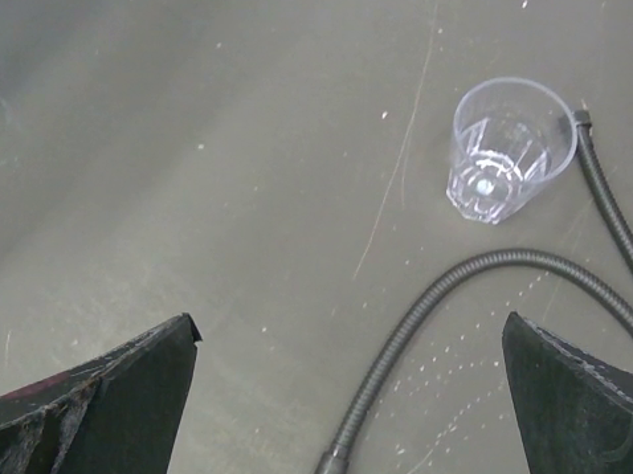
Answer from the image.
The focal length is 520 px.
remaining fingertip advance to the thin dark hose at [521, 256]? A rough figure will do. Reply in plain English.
Along the tool axis, the thin dark hose at [521, 256] sits beyond the tool tip by 18 centimeters.

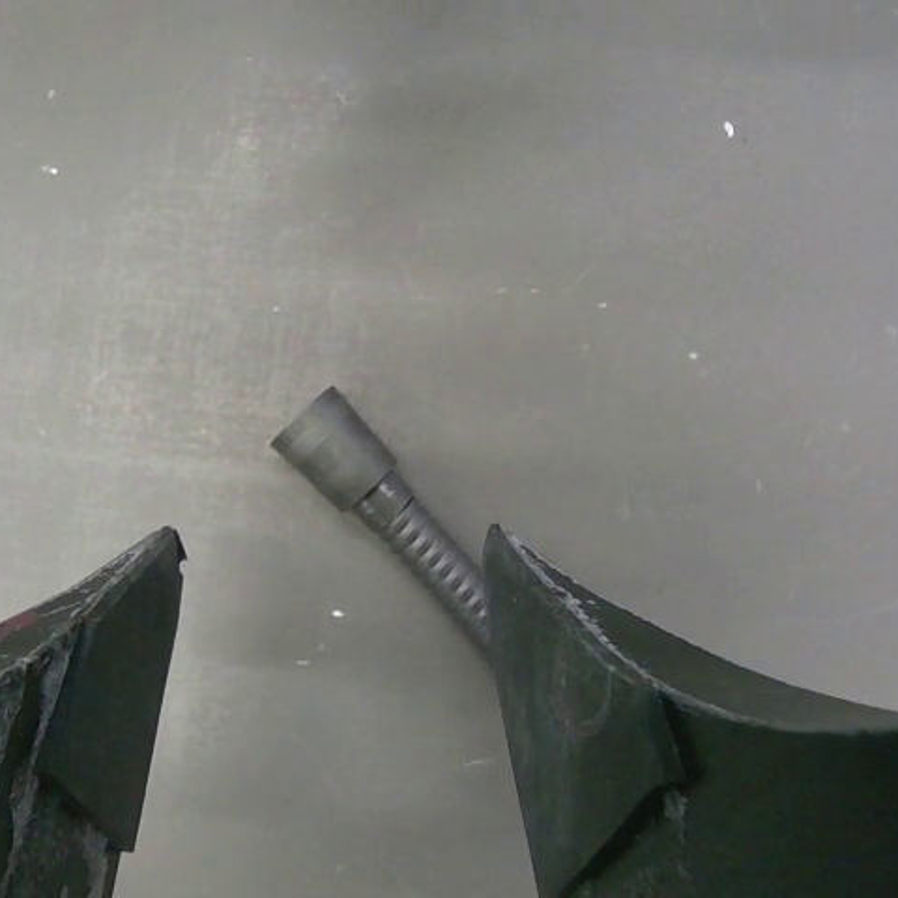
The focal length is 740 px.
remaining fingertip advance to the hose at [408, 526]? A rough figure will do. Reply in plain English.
Along the tool axis, the hose at [408, 526] sits beyond the tool tip by 3 centimeters.

